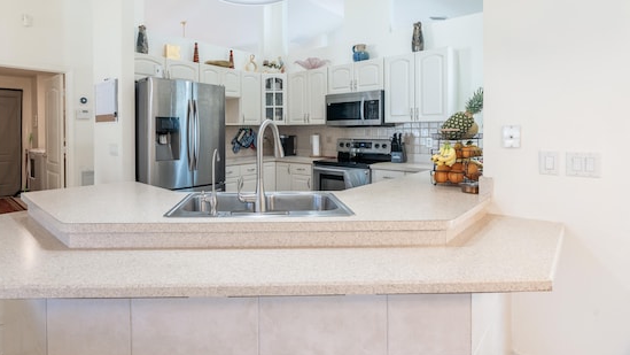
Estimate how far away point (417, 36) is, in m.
4.14
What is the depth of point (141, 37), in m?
3.90
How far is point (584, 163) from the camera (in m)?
1.70
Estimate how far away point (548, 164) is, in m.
1.79
